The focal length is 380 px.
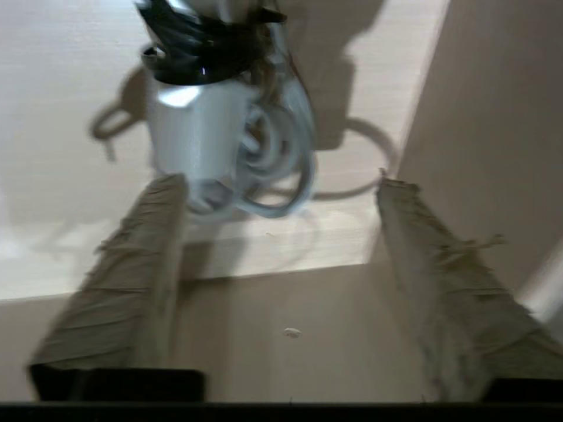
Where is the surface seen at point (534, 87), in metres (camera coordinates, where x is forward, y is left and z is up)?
(0.152, -0.097, 0.048)

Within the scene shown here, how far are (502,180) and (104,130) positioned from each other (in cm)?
19.5

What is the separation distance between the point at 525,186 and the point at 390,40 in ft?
0.318

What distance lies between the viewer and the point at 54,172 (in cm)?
20.3

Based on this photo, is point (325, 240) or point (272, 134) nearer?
point (272, 134)

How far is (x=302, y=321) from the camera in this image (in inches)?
11.02

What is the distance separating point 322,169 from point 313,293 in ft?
0.344

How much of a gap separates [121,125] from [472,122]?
0.177m

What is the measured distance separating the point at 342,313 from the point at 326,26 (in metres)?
0.197

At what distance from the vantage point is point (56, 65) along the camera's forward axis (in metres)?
0.170

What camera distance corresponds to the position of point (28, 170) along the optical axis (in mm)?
199

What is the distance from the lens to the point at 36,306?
0.869 ft

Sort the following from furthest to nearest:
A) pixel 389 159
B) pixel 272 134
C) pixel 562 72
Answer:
pixel 389 159, pixel 272 134, pixel 562 72

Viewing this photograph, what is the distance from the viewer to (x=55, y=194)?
213mm

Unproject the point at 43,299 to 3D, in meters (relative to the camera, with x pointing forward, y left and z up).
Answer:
(0.268, 0.179, -0.067)

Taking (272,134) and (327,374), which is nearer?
(272,134)

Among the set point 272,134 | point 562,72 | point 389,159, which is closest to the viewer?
point 562,72

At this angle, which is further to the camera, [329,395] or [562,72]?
[329,395]

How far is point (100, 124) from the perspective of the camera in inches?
7.60

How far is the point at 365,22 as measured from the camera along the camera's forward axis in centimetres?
19.0

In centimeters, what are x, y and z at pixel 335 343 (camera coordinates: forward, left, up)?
(27.0, -3.7, -9.4)

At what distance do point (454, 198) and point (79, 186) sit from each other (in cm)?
20.9

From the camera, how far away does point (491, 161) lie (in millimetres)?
176
